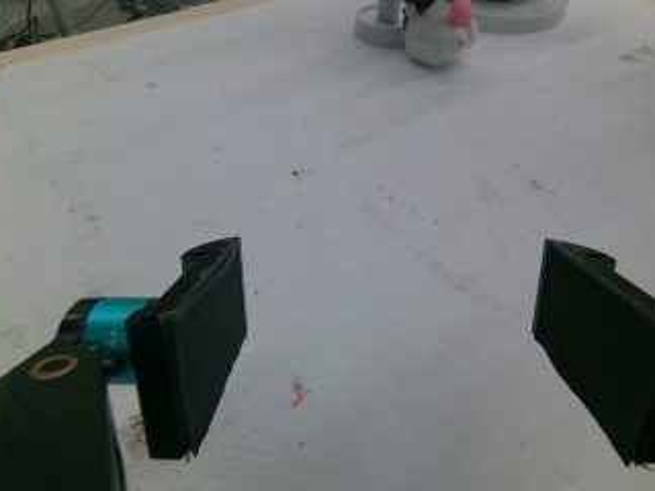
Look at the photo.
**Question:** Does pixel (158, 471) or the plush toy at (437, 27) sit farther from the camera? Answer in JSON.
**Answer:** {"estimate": "plush toy at (437, 27)"}

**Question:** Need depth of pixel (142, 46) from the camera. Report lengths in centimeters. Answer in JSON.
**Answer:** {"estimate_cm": 38.1}

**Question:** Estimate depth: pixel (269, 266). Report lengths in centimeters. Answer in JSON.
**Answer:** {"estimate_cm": 21.9}

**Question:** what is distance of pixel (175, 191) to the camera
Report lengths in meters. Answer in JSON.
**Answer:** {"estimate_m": 0.255}

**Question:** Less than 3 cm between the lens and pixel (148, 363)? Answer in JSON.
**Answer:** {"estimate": false}

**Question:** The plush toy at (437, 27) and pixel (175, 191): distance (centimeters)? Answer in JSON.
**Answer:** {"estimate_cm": 23.1}

